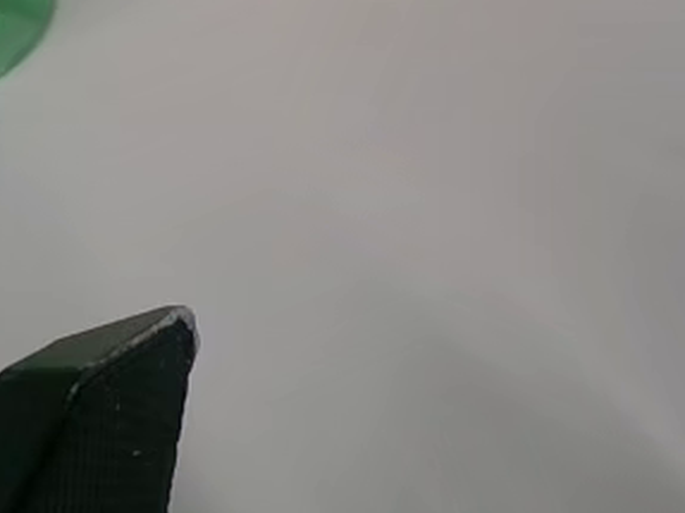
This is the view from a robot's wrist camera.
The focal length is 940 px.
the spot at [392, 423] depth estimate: 142 mm
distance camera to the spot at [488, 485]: 135 mm
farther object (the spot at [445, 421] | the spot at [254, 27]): the spot at [254, 27]
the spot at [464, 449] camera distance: 138 mm
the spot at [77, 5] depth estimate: 213 mm
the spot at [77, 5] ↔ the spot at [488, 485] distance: 142 mm
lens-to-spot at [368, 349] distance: 151 mm
